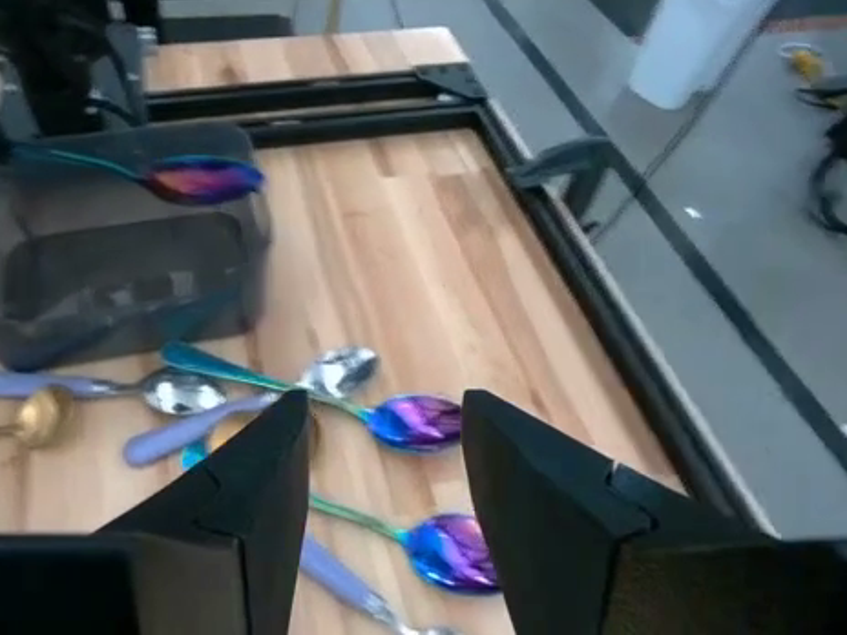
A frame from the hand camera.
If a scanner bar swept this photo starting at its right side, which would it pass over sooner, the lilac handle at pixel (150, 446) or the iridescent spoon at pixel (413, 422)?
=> the iridescent spoon
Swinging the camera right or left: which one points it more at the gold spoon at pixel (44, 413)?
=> left
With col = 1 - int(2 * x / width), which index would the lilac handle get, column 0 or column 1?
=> column 1
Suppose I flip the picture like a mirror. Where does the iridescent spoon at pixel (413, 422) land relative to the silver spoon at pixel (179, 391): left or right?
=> left
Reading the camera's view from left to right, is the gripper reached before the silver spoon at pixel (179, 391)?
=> no
